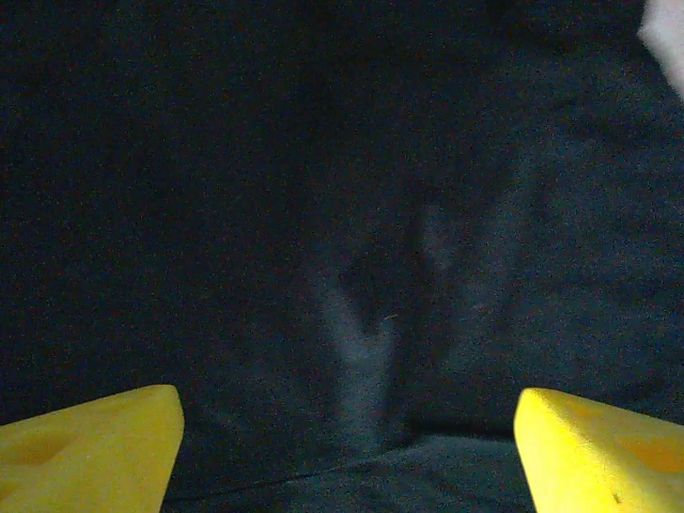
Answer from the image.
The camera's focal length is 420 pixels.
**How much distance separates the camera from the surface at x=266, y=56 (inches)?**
Approx. 5.7 inches.

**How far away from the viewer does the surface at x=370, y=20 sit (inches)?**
Approx. 6.2 inches.

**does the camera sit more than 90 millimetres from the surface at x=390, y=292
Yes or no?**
Yes.

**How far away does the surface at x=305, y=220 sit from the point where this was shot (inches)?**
Approx. 6.6 inches.

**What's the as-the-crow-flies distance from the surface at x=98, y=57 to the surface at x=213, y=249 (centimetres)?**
Approx. 6.9 centimetres.

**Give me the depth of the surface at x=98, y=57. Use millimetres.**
Approx. 123 millimetres.

